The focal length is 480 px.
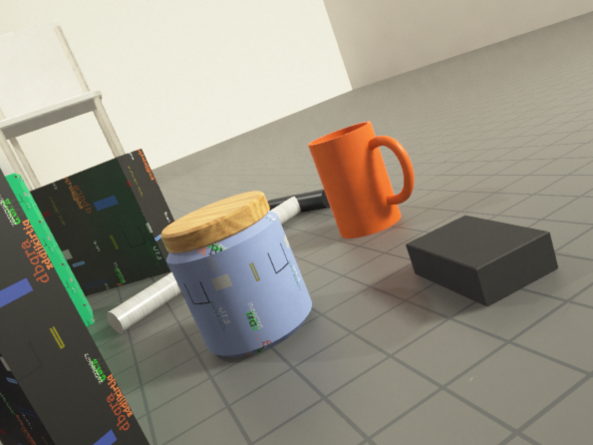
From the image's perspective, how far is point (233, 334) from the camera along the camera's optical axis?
0.333 meters

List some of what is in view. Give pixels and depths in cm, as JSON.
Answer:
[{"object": "jar", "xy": [237, 274], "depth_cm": 32.2}, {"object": "box", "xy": [109, 222], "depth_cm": 64.9}, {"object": "mug", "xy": [360, 179], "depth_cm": 48.1}]

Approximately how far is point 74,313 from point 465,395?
0.185 m

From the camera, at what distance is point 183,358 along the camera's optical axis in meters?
0.378

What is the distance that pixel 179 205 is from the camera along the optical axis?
130.3 centimetres

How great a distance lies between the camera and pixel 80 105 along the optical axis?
2.013 meters

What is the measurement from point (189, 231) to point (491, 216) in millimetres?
263

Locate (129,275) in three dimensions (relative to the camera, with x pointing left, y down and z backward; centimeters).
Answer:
(23.0, 7.4, -67.1)

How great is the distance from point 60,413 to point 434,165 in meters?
0.577

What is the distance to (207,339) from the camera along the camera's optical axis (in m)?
0.349

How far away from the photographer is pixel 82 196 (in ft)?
2.117

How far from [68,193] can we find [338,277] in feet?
1.376

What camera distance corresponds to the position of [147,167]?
26.37 inches

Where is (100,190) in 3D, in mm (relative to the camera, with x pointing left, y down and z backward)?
(255, -42, -636)

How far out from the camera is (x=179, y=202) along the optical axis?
1.367 m
